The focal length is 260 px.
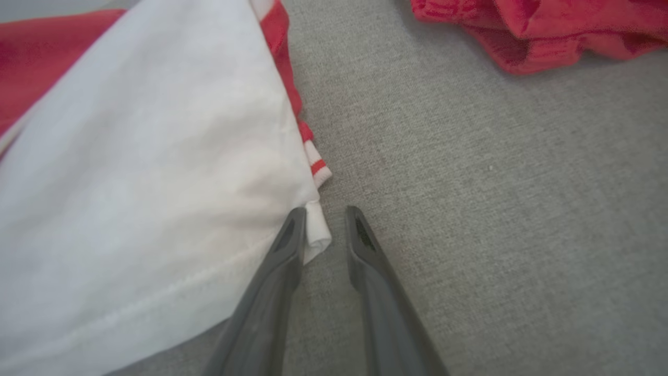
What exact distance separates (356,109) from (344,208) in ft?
0.161

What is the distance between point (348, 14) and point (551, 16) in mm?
102

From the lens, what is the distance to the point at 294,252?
0.078m

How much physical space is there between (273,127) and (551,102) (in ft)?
0.394

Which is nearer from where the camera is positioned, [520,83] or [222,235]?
[222,235]

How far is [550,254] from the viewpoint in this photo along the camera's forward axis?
0.089 m

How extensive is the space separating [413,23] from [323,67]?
5.6 cm

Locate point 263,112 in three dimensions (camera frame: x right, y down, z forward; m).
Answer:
(-0.027, -0.035, 0.094)

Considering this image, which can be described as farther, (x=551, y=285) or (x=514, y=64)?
(x=514, y=64)

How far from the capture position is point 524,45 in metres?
0.111

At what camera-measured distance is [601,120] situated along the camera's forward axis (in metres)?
0.104

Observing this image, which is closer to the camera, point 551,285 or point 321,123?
point 551,285

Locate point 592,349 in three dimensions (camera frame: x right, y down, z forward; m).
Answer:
(0.084, 0.047, 0.078)

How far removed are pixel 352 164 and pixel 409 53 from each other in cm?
7.0

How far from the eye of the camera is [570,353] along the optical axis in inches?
3.09

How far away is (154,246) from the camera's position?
8.6 cm

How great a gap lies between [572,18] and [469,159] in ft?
0.207

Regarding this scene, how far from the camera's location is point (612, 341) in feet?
0.255

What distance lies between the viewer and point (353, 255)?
0.078m

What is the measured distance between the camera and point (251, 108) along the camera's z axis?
94 mm

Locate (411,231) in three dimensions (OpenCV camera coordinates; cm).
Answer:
(2.9, 1.0, 9.7)
